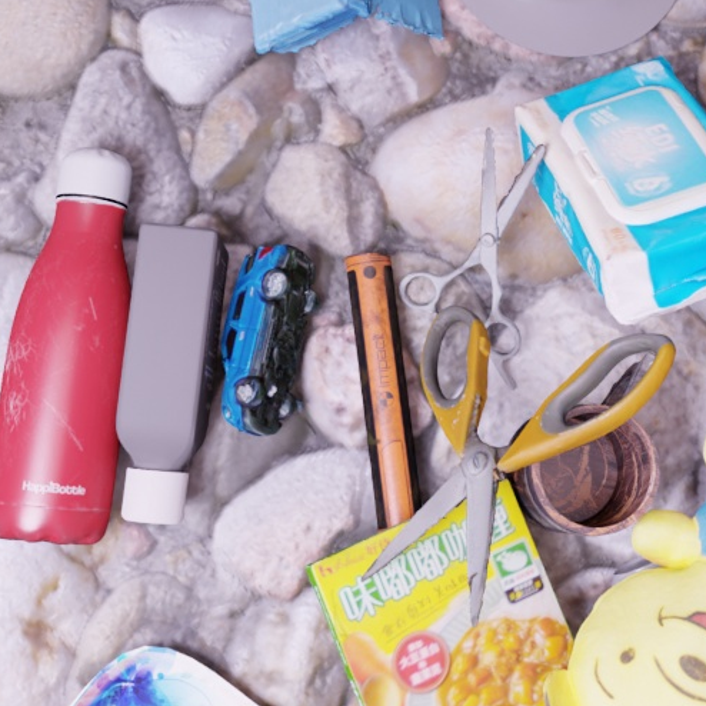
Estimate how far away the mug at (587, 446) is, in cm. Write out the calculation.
Edge pixels: (614, 339), (614, 533)
Physical size across the line of sight ≈ 11.8 cm
Size in pixels = 533 - 339 = 194 px
Focal length ≈ 1310 px
Depth = focal length × physical size / size in pixels = 1310 × 11.8 / 194 = 79.7 cm
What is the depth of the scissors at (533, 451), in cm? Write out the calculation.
Edge pixels: (364, 578), (672, 343)
Physical size across the line of sight ≈ 22.0 cm
Size in pixels = √((672 - 364)² + (578 - 343)²) = 387 px
Depth = focal length × physical size / size in pixels = 1310 × 22.0 / 387 = 74.5 cm
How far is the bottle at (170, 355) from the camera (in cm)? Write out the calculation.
Edge pixels: (184, 226), (150, 524)
Physical size across the line of sight ≈ 18.1 cm
Size in pixels = √((184 - 150)² + (524 - 226)²) = 300 px
Depth = focal length × physical size / size in pixels = 1310 × 18.1 / 300 = 79.0 cm
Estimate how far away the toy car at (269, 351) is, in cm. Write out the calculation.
Edge pixels: (282, 244), (249, 434)
Physical size across the line of sight ≈ 12.1 cm
Size in pixels = √((282 - 249)² + (434 - 244)²) = 193 px
Depth = focal length × physical size / size in pixels = 1310 × 12.1 / 193 = 82.1 cm
